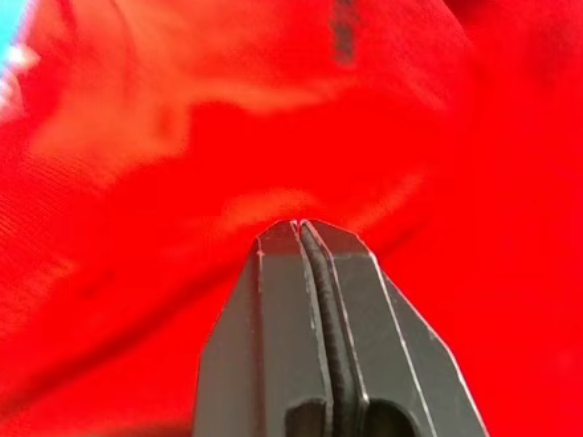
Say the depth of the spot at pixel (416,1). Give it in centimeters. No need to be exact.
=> 17 cm
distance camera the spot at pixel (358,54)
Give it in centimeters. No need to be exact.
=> 15 cm
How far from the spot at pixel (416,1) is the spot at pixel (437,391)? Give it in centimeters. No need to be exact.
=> 14 cm
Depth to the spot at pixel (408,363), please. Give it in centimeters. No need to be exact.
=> 6 cm
